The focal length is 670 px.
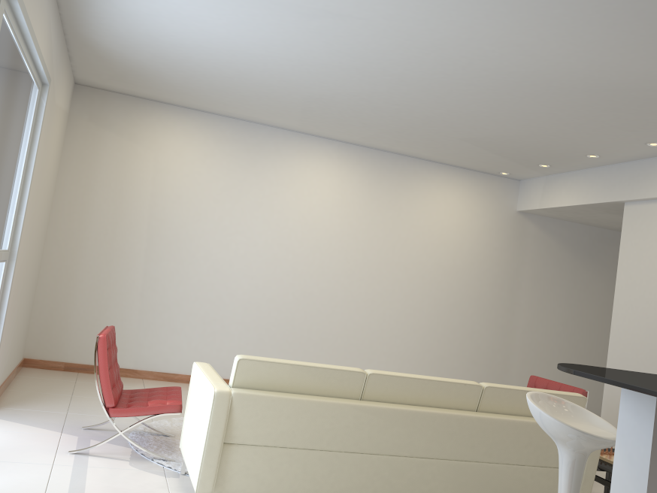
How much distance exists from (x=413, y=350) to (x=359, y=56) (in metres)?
4.56

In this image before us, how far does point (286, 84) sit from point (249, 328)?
3.12 m

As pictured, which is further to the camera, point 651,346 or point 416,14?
point 651,346

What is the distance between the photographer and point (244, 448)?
12.2 ft

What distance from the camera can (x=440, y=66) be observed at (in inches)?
203

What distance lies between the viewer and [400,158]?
8.64 metres

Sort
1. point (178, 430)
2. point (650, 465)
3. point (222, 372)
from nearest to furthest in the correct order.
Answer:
1. point (650, 465)
2. point (178, 430)
3. point (222, 372)

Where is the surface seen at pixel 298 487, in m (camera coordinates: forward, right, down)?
(3.86, -0.17, 1.38)

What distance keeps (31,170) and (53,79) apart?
33.3 inches

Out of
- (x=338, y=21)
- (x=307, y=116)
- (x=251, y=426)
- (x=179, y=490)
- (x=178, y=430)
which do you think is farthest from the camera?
(x=307, y=116)

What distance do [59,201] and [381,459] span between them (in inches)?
199

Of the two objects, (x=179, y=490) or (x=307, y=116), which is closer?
(x=179, y=490)

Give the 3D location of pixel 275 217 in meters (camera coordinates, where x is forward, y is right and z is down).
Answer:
(8.12, -0.65, -0.35)

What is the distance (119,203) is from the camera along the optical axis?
755 cm

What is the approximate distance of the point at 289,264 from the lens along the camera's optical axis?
817 centimetres

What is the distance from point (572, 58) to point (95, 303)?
5.53 m

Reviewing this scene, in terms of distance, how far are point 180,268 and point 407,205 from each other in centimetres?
300

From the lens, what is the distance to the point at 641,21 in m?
3.91

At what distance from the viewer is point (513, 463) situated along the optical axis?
4.24 m

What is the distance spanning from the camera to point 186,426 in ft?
14.3

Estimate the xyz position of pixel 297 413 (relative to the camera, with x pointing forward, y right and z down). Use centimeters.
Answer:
(376, -18, 94)

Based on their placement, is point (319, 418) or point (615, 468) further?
point (319, 418)

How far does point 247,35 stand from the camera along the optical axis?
16.8 ft
